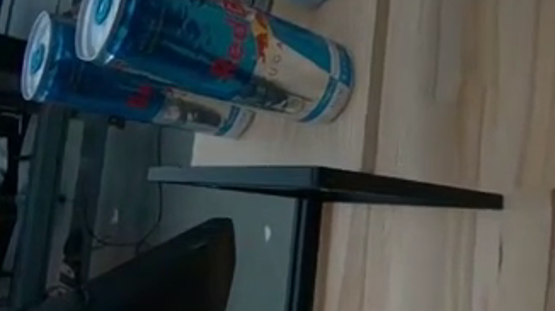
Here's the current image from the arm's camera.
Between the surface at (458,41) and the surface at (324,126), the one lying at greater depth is the surface at (458,41).
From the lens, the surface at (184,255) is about 0.09 metres away.
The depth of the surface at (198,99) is 0.37 metres.
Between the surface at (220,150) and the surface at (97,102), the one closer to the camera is the surface at (97,102).
